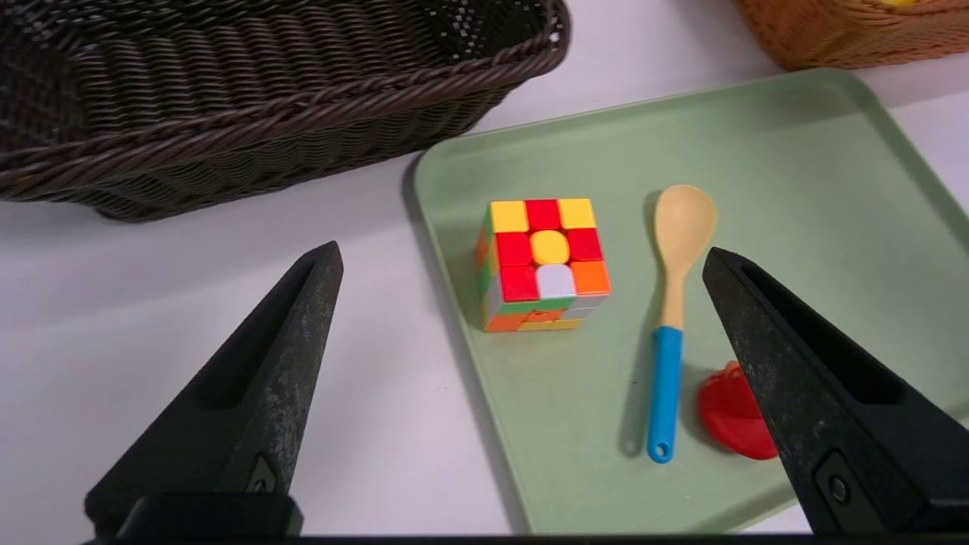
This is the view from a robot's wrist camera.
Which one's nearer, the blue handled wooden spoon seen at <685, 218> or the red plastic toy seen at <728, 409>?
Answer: the red plastic toy
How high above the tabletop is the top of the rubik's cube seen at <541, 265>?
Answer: around 5.9 cm
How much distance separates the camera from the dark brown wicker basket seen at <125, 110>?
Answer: around 29.1 cm
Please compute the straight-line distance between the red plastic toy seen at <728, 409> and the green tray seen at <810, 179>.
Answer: around 21.1 cm
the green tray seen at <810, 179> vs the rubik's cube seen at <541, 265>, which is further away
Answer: the green tray
